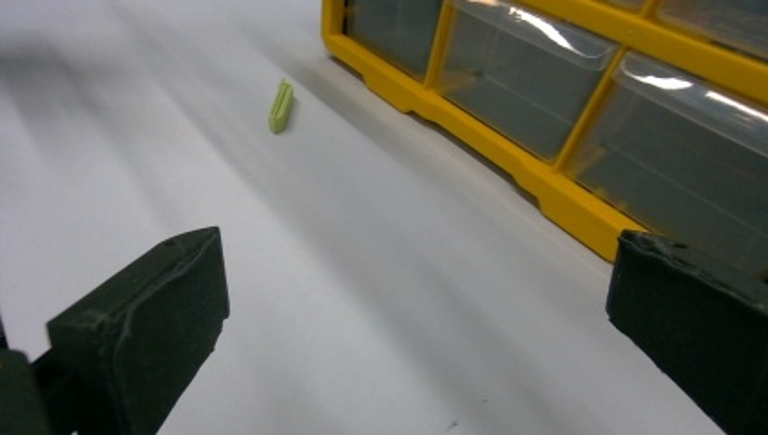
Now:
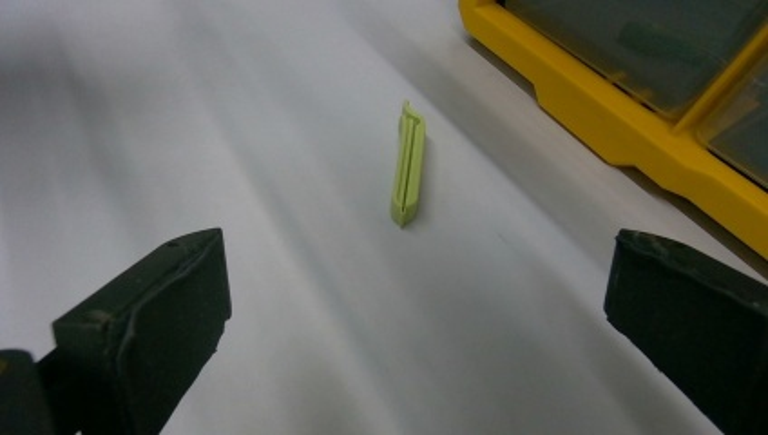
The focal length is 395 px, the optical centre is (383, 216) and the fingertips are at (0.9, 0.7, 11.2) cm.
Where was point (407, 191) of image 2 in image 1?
[278, 111]
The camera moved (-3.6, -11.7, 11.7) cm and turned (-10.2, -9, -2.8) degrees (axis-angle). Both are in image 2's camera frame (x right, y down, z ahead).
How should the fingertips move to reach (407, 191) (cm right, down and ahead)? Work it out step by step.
Same point in image 1: (278, 111)
Lens distortion: small
Without the rotation = (278, 111) rotated by (10.2, 9, 2.8) degrees = (345, 32)
Shift in y = 32 − 191 = -159 px
Pixels from centre = 32 − 216 = -184 px
Depth = (focal length × move down − pixels from centre × move ahead) / shift = (395 × (-11.7) − (-184) × 11.7) / (-159) = (-4621.5 − (-2152.8)) / (-159) = -2468.7 / (-159) = 15.5 cm
Right of the camera = (x − centre x) × depth / focal length = (407 − 383) × 15.5 / 395 = 0.9 cm
Down from the camera = (y − centre y) × depth / focal length = (191 − 216) × 15.5 / 395 = -1.0 cm
Offset = (right, down, depth) − fingertips = (0.9, -1.0, 15.5) − (0.9, 0.7, 11.2) = (0.0, -1.7, 4.3) cm
Between the fingers? no
